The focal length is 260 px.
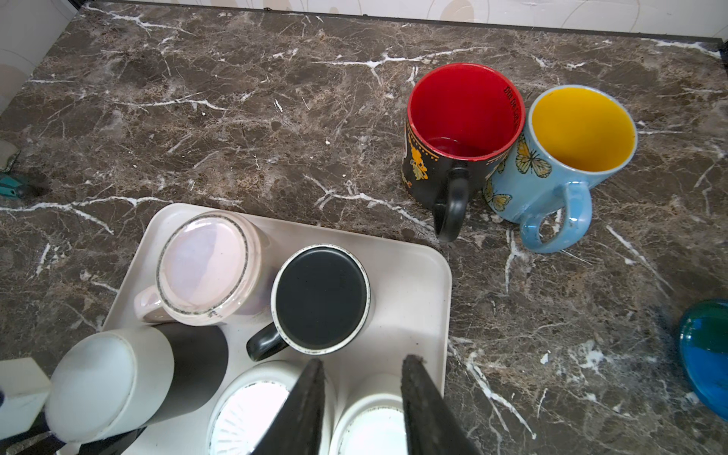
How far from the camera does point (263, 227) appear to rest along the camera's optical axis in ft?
1.058

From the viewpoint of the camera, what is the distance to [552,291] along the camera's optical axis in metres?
0.281

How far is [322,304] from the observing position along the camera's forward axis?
0.652 feet

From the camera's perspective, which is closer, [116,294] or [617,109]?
[617,109]

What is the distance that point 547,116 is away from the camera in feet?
0.816

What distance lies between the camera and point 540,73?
1.236 feet

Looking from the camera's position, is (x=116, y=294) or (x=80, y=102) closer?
(x=116, y=294)

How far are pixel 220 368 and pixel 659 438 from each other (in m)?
0.427

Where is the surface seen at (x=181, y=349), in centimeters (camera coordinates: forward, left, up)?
(22.6, 16.3, -10.4)

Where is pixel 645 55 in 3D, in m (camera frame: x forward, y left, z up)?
(0.373, -0.414, 0.234)

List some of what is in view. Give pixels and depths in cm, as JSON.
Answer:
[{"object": "beige plastic tray", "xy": [411, 283], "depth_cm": 28.9}, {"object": "white-bottomed dark ceramic mug", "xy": [106, 378], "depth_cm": 18.8}]

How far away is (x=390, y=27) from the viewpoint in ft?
1.406

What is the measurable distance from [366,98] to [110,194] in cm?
39.0

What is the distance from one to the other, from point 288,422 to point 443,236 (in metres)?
0.199

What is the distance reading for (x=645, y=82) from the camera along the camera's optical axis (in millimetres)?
359

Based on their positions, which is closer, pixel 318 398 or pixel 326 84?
pixel 318 398

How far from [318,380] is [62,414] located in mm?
238

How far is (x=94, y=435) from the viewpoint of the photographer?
7.04 inches
